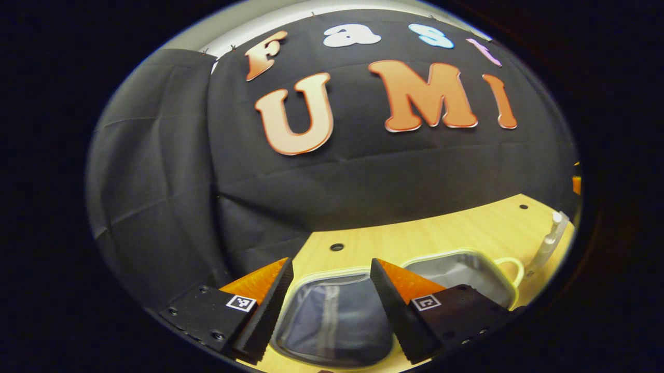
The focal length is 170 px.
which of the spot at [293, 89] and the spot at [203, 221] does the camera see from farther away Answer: The spot at [203, 221]
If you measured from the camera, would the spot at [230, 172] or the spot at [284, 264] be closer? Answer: The spot at [284, 264]
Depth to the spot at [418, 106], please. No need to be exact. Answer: 8 inches
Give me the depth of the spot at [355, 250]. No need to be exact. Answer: 10 inches
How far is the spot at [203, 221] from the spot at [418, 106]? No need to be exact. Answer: 19 inches
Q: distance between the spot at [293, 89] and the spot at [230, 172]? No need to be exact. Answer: 9 inches
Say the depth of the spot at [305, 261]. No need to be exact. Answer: 9 inches
